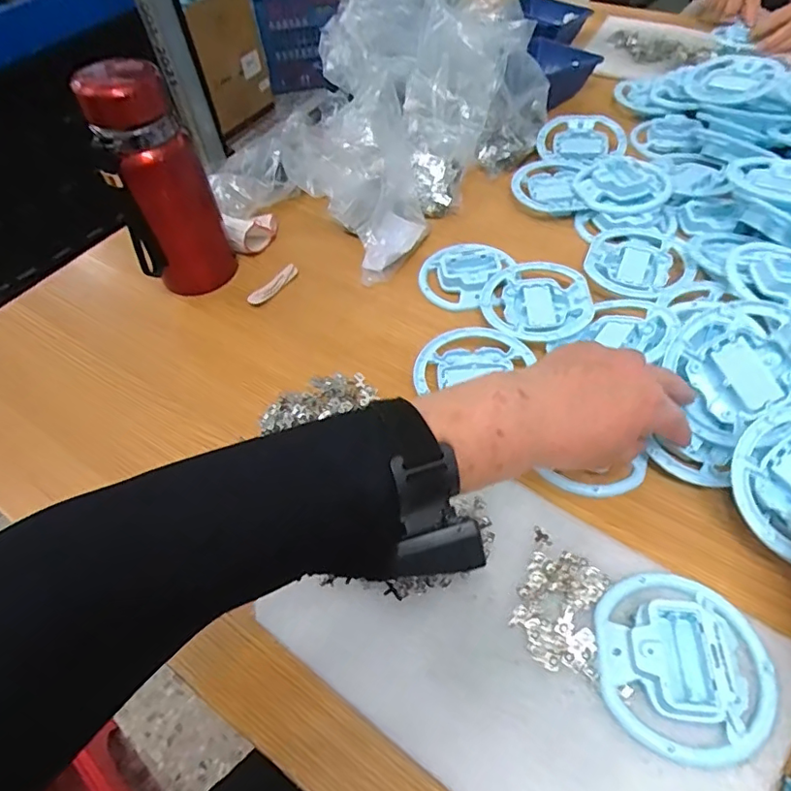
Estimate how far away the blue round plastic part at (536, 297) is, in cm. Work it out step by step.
Edges: (479, 302), (593, 302)
Physical span: about 11.0 cm
Span in pixels = 593 - 479 = 114 px
Focal length: about 540 px
Distance = focal length * physical span / span in pixels = 540 * 11.0 / 114 = 52.1 cm
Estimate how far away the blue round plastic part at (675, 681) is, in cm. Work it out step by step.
Edges: (685, 578), (685, 765)
Physical span: about 11.2 cm
Span in pixels = 765 - 578 = 187 px
Distance = focal length * physical span / span in pixels = 540 * 11.2 / 187 = 32.3 cm
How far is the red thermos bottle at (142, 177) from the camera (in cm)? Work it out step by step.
Edges: (101, 60), (204, 294)
Physical span: about 25.6 cm
Span in pixels = sqrt((204 - 101)^2 + (294 - 60)^2) = 256 px
Distance = focal length * physical span / span in pixels = 540 * 25.6 / 256 = 54.0 cm
